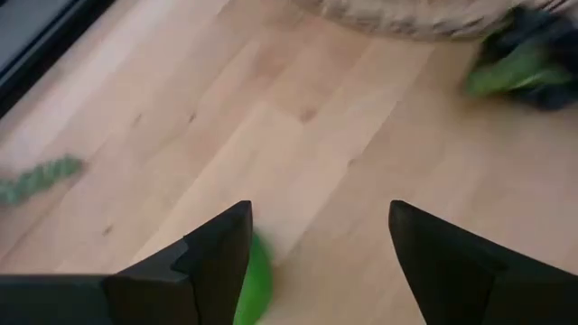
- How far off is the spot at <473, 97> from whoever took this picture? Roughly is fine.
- 218 millimetres.
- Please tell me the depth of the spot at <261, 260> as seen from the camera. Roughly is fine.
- 179 millimetres.
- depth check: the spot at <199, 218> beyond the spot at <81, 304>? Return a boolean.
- True
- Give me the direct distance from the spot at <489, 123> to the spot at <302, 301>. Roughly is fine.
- 183 millimetres.
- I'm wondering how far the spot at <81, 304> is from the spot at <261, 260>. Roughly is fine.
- 149 millimetres.
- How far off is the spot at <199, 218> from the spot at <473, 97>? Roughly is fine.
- 225 millimetres.
